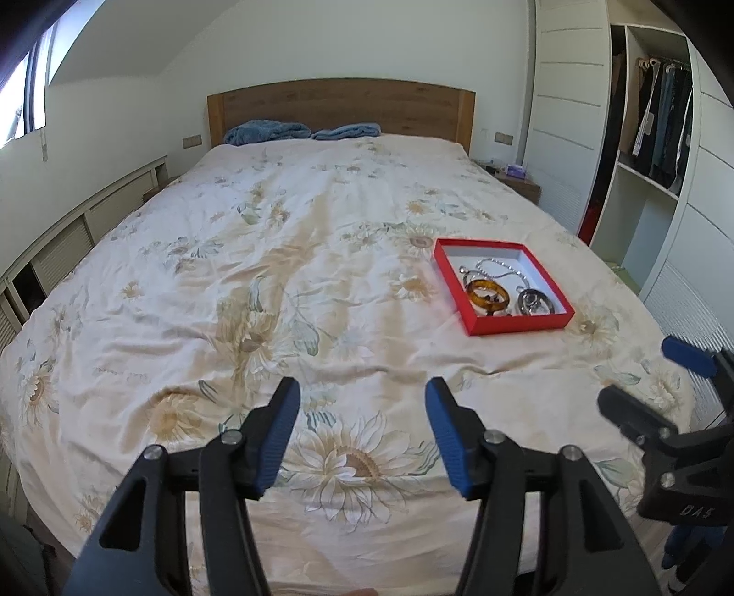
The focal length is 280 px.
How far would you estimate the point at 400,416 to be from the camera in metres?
0.265

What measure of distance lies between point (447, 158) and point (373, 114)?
0.655 m

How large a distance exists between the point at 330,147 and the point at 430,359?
130.4cm

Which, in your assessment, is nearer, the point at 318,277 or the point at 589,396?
the point at 589,396

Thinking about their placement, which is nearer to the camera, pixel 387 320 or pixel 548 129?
pixel 387 320

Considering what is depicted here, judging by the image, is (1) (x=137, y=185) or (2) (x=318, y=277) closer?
(2) (x=318, y=277)

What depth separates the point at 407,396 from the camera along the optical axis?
0.297 m

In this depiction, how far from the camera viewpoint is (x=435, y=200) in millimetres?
773

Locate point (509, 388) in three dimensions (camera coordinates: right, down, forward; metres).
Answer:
(0.179, 0.097, 0.301)

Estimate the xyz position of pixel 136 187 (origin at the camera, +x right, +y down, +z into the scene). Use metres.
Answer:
(-1.527, -0.816, 1.306)

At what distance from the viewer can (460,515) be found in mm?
194

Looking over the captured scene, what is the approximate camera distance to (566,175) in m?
1.323

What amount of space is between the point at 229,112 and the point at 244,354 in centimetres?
193.1

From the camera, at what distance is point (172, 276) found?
437 millimetres

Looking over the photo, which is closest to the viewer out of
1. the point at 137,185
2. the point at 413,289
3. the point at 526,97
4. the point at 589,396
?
the point at 589,396

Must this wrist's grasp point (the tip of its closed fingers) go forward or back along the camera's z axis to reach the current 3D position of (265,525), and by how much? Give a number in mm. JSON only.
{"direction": "forward", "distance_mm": 50}

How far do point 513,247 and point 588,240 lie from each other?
1.408m

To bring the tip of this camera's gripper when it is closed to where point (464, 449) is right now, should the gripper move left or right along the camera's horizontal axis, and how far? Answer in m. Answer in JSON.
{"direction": "right", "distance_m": 0.029}

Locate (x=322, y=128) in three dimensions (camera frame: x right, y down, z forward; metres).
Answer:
(-0.270, -1.198, 1.579)

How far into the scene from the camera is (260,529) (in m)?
0.176

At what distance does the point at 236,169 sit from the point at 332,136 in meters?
0.584

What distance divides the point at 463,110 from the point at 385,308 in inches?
74.98

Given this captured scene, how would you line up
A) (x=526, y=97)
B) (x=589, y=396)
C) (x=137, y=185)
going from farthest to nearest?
(x=526, y=97) → (x=137, y=185) → (x=589, y=396)

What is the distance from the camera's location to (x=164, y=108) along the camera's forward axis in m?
1.290

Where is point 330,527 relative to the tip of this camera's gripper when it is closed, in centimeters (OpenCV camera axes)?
(-2.8, 15.4, 5.7)

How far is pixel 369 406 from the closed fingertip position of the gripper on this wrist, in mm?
161

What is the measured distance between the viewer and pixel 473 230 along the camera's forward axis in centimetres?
61.6
